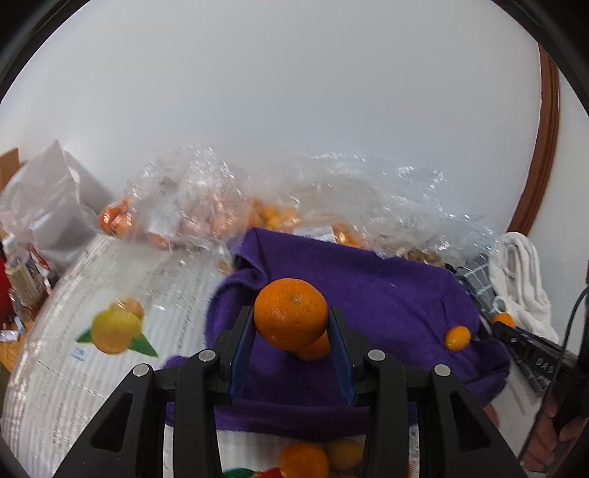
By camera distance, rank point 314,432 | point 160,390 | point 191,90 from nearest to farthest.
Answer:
point 160,390 → point 314,432 → point 191,90

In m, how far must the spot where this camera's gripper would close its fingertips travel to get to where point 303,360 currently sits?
0.071

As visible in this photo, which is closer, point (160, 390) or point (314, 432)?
point (160, 390)

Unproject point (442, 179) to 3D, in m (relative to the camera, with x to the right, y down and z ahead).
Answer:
(0.246, -0.123, 0.293)

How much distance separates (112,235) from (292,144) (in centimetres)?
30.8

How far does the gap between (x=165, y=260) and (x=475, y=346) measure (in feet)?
1.378

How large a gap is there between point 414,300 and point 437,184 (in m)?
0.193

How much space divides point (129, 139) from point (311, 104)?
0.326m

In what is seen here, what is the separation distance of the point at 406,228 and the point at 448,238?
0.073m

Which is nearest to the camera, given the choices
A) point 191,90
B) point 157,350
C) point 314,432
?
point 314,432

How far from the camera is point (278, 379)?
0.521ft

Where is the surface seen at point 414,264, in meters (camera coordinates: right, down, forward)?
(0.183, 0.014, 0.300)

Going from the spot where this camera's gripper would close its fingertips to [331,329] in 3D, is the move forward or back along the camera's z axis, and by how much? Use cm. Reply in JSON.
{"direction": "back", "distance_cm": 3.0}

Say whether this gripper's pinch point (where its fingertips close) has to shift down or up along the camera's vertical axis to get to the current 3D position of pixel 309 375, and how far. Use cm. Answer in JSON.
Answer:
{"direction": "down", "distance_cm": 6.4}

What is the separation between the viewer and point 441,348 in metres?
0.213

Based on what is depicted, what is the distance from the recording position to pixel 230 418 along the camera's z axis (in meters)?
0.109

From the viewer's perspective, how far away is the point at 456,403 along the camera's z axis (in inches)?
1.81

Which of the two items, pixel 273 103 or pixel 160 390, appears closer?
pixel 160 390

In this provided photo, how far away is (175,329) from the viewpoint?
0.176 metres

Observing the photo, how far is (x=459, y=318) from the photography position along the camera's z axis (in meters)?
0.248

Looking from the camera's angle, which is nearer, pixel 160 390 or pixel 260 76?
pixel 160 390

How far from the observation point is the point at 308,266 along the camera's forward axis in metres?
0.280

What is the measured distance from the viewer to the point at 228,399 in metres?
0.062

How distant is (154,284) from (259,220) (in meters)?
0.150

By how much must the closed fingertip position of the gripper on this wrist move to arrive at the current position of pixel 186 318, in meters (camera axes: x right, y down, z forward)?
(-0.096, 0.024, 0.058)

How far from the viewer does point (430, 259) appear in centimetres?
34.9

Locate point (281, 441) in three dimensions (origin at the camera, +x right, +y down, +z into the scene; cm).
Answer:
(-0.7, 13.3, 12.1)
